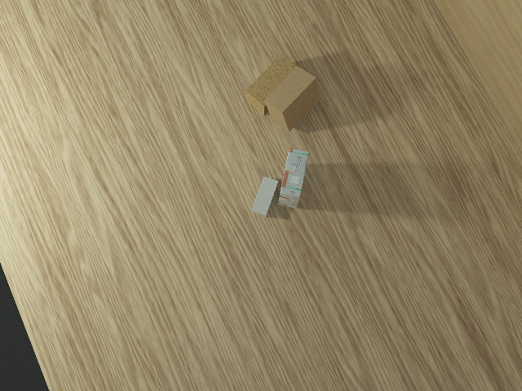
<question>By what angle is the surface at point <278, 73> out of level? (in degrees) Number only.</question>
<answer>0</answer>
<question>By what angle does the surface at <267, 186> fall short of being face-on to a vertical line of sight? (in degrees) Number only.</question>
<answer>0</answer>
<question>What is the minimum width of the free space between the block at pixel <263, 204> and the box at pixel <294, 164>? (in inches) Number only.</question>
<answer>0.3</answer>
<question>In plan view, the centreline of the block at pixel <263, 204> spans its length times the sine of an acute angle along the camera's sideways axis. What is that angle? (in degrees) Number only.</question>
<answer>17</answer>
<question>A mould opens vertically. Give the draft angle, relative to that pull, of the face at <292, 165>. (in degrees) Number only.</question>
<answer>90</answer>
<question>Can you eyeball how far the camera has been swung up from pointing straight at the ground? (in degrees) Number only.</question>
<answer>11</answer>
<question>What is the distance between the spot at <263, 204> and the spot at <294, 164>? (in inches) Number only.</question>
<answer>4.8</answer>
